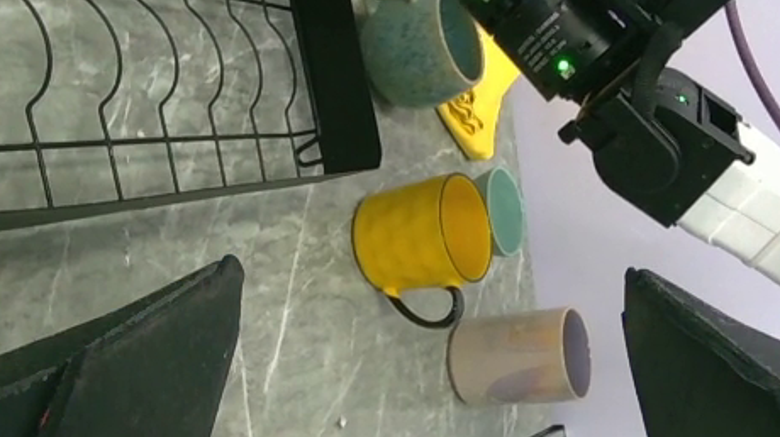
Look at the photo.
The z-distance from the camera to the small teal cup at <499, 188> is 69.1 centimeters.
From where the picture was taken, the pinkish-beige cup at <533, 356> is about 59.0 centimeters away.
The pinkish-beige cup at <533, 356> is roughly 7.8 centimeters across.
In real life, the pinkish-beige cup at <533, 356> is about 13.7 centimeters long.
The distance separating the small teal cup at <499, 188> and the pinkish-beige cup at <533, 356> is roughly 18.3 centimeters.
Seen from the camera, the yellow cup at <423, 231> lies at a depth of 49.7 centimeters.
